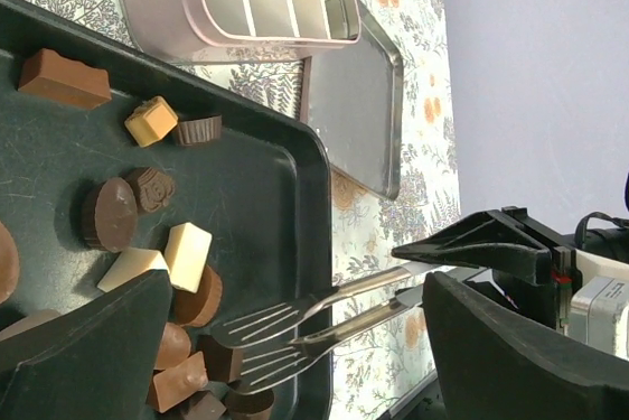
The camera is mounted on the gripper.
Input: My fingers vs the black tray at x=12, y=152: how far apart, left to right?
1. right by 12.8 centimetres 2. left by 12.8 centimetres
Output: 2.
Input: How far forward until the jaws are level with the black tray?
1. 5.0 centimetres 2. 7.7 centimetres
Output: 2.
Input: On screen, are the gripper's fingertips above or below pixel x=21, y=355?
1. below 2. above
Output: 2.
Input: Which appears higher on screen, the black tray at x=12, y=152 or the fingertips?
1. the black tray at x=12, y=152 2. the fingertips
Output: 1.
